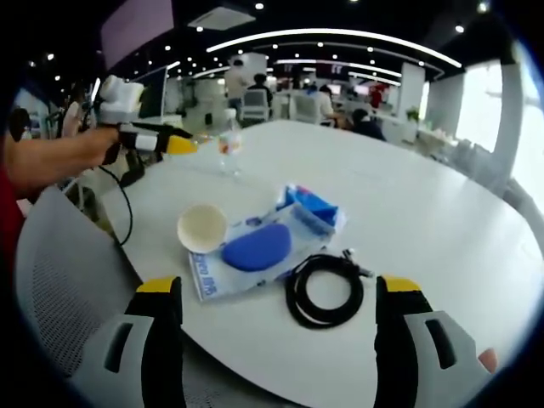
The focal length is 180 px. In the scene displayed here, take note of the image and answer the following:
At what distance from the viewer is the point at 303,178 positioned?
0.475m

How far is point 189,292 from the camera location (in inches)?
8.01

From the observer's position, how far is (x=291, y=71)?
2.892 meters

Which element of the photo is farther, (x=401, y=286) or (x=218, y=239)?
(x=218, y=239)

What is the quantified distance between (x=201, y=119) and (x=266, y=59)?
104.86 inches

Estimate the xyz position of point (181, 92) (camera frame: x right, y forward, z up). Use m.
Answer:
(-2.776, 4.081, 3.199)

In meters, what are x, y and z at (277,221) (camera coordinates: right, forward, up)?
(0.003, 0.309, -0.036)

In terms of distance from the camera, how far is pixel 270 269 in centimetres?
23.1

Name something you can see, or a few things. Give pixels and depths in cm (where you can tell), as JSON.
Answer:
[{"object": "white paper cup", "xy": [202, 228], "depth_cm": 24.0}, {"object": "coiled black cable", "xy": [327, 289]}, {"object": "blue packet", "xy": [312, 205], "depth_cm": 33.6}, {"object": "grey mesh chair", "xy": [59, 281]}]

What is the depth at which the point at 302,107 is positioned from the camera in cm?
253.0

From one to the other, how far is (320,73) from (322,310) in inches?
137.52

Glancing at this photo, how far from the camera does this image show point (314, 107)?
7.527 feet

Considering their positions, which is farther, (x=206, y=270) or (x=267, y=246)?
(x=267, y=246)

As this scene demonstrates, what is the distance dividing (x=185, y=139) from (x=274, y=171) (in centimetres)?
29.6

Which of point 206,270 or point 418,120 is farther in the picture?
point 418,120

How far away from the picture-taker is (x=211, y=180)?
456 mm

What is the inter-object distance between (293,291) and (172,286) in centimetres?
16.6

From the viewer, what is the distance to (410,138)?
251.8cm
